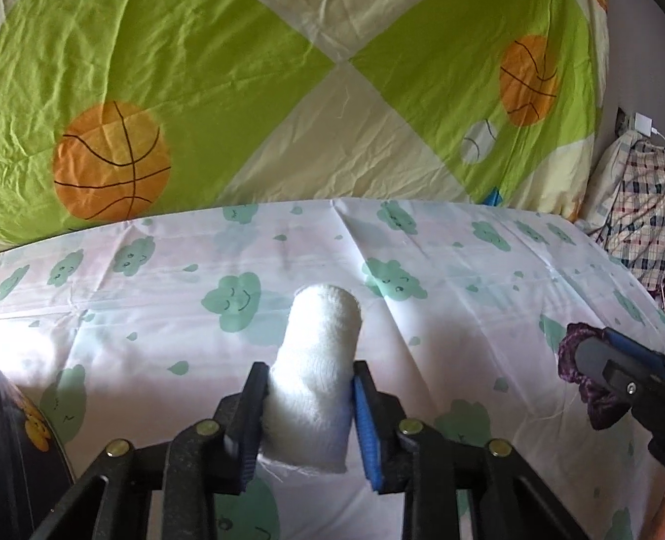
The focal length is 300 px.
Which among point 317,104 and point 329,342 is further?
point 317,104

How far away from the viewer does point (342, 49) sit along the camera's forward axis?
243mm

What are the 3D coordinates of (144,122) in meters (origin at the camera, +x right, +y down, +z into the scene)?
(-0.176, -0.149, 0.225)

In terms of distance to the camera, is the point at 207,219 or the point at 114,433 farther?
the point at 207,219

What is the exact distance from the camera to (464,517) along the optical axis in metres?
0.098

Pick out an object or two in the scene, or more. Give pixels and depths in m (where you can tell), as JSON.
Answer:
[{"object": "rolled white sock", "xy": [318, 362], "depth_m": 0.105}, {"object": "dark container", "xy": [7, 421]}, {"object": "cloud-print sheet", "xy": [441, 263], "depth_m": 0.271}]

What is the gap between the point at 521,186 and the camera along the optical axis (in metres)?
0.417

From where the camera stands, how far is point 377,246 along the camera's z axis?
0.283 meters

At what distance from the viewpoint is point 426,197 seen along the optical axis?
0.395 metres

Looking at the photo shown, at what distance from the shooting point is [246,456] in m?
0.067

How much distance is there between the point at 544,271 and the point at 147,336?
38.9 cm

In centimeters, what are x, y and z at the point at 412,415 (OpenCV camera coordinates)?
(4.5, 7.8, 14.8)

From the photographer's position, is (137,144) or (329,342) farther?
(137,144)

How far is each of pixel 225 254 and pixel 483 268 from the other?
0.808ft

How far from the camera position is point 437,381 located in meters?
0.165

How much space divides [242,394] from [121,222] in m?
0.311

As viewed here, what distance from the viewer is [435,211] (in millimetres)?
364

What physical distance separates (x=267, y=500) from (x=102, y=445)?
0.096 m
